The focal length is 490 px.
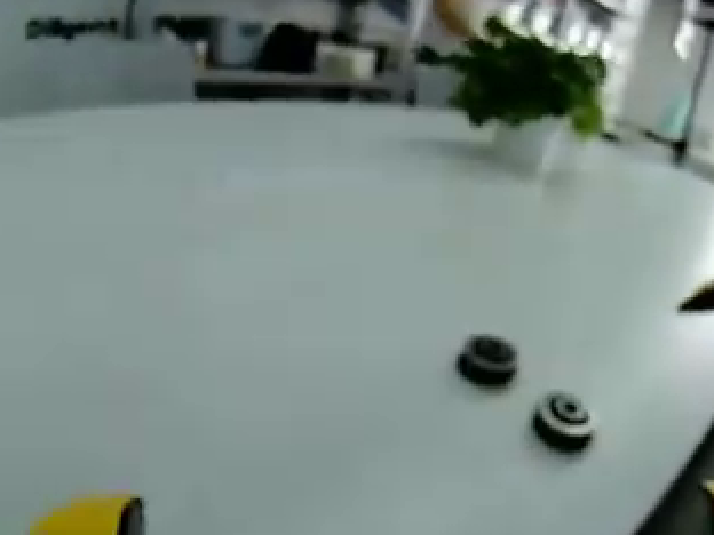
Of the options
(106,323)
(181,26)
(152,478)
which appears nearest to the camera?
(152,478)

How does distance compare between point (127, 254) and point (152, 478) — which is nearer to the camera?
point (152, 478)

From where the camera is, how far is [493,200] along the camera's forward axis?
72.3 centimetres

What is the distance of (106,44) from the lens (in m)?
1.084

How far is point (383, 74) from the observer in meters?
2.944

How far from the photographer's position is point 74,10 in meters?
1.942

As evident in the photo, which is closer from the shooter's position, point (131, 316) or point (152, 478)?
point (152, 478)

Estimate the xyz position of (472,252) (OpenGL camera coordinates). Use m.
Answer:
(0.127, 0.017, -0.528)

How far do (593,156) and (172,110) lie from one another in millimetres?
1180

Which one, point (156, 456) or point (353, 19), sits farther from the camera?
point (353, 19)

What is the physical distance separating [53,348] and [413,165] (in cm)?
66.5

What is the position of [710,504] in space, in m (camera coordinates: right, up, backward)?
(0.082, -0.057, -0.083)

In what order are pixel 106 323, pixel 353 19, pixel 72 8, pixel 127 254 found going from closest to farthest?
pixel 106 323, pixel 127 254, pixel 72 8, pixel 353 19

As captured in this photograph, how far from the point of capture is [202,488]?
22.1 cm

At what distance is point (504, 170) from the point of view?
2.997 ft

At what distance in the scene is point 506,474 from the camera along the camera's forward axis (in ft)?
0.832

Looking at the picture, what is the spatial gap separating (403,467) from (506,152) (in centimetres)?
85.6

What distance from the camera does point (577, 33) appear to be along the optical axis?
11.438 feet

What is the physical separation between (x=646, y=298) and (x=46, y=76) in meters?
1.382

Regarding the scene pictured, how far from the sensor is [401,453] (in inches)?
10.32

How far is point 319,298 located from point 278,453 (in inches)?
6.63

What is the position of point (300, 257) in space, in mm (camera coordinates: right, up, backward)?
(-53, 10, -461)

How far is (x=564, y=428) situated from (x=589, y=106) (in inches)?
32.12
